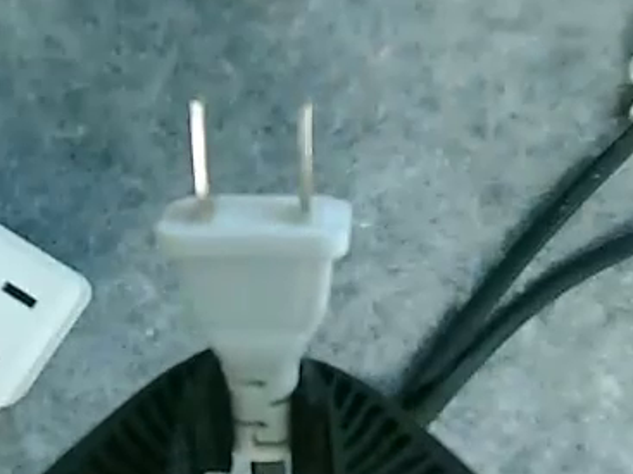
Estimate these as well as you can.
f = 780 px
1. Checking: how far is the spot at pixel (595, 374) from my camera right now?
Seen from the camera, the spot at pixel (595, 374) lies at a depth of 189 millimeters.
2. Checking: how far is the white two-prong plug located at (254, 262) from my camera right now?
Seen from the camera, the white two-prong plug located at (254, 262) lies at a depth of 106 millimeters.
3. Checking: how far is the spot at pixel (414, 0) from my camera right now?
Seen from the camera, the spot at pixel (414, 0) lies at a depth of 191 millimeters.
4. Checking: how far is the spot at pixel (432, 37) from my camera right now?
Seen from the camera, the spot at pixel (432, 37) lies at a depth of 190 millimeters.
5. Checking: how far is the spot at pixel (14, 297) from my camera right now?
Seen from the camera, the spot at pixel (14, 297) lies at a depth of 147 millimeters.
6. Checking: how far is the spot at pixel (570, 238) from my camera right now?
Seen from the camera, the spot at pixel (570, 238) lies at a depth of 191 millimeters.
